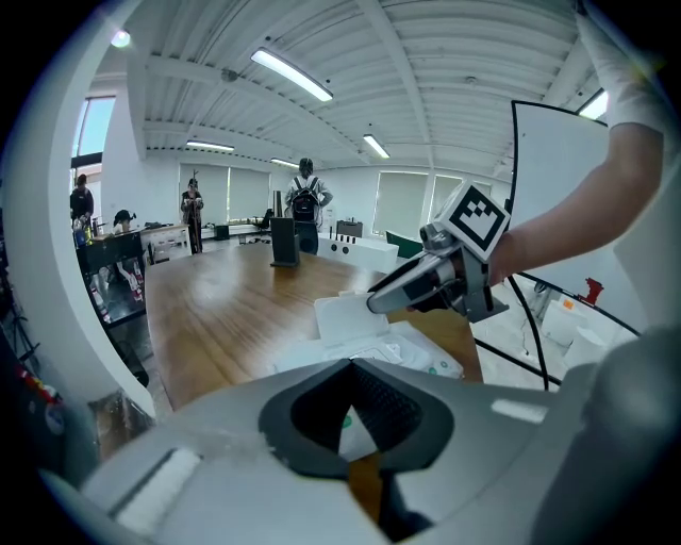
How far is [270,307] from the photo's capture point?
0.970 feet

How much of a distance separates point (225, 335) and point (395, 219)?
4850 millimetres

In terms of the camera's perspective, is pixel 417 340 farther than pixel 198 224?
No

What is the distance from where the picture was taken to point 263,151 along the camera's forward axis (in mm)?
3815

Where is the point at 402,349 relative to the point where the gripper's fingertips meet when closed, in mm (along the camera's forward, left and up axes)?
(43, -54, -24)

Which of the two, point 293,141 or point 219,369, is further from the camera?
point 293,141

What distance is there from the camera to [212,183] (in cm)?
394.6

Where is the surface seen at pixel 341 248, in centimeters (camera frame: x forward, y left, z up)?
(226.8, 3.6, 39.1)

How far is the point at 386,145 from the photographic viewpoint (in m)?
3.10

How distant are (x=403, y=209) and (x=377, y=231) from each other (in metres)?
1.02

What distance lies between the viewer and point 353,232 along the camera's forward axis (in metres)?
4.85

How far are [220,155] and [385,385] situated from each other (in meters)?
6.49

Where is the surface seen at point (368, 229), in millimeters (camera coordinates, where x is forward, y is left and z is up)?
(4809, -777, 1439)

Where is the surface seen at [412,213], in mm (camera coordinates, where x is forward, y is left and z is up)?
(4150, -1938, 1764)

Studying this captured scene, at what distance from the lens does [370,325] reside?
7.28 inches

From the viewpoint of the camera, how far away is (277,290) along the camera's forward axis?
1.197 ft

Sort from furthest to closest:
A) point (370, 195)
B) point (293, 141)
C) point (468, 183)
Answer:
point (370, 195), point (293, 141), point (468, 183)

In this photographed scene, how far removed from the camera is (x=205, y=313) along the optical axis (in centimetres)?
23.9

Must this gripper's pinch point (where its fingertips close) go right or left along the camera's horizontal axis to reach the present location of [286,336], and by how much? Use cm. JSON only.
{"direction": "left", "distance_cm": 9.4}

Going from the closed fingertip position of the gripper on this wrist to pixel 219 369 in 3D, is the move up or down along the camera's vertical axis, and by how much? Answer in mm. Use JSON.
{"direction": "down", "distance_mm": 61}

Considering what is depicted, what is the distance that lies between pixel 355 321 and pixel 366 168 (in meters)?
5.32

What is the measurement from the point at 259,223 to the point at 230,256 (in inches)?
234.04

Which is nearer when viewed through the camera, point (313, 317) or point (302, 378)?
point (302, 378)

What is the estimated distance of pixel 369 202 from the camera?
4552mm

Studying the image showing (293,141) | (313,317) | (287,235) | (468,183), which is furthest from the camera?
(293,141)

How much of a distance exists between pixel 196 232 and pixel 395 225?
4.98 meters

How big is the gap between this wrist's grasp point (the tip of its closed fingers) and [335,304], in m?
0.08
